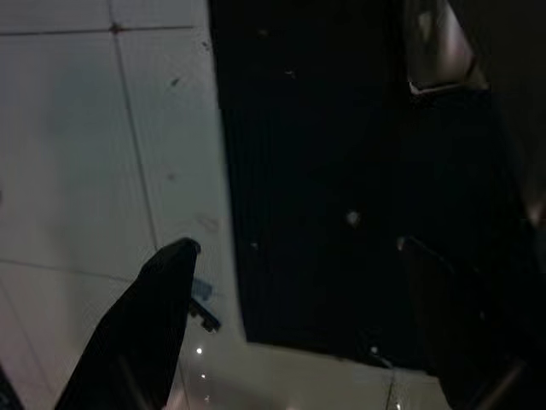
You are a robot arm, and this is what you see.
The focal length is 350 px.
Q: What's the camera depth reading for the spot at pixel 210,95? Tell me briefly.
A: Approximately 57.5 centimetres.
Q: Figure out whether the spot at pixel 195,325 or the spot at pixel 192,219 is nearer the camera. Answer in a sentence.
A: It looks like the spot at pixel 192,219 is nearer.
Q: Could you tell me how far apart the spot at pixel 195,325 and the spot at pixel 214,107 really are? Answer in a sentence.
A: I get 53.6 centimetres.
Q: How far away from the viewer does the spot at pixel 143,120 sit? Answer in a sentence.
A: The spot at pixel 143,120 sits about 65.6 centimetres away.
